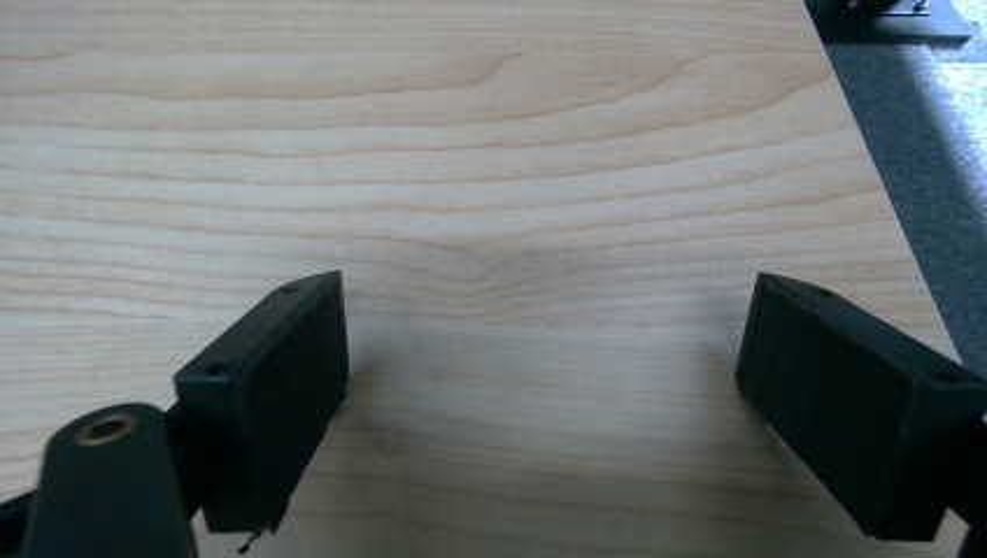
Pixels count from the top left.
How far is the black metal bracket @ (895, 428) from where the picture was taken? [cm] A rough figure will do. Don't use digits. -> Seven centimetres
